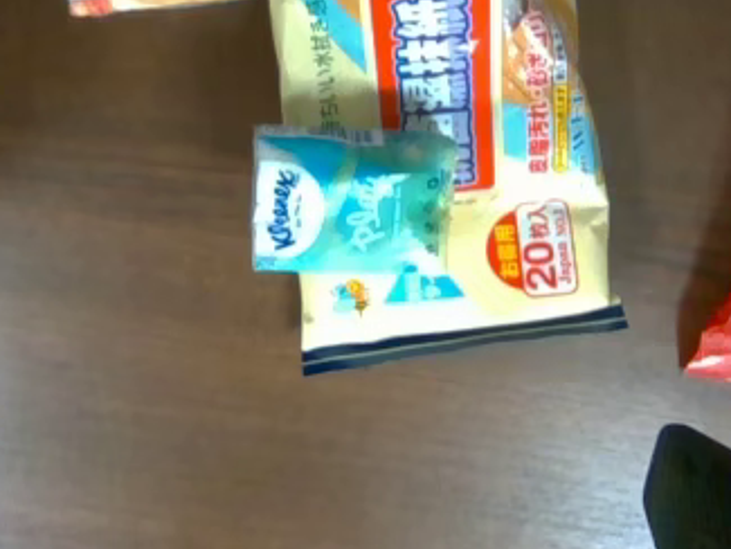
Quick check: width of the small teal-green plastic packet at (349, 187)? about 0.072 meters
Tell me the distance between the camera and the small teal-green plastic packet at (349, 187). about 0.263 meters
